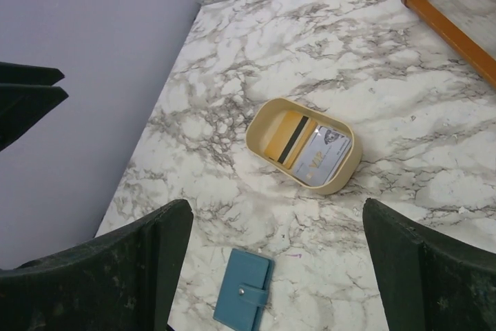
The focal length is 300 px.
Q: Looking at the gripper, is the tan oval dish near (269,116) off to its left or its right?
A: left
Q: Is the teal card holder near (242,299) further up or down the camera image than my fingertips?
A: down
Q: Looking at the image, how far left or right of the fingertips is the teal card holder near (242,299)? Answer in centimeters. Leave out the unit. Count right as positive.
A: -5.6
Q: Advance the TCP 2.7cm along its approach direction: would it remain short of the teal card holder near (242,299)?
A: yes
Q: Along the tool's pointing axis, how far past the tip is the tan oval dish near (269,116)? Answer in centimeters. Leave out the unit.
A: 30.8
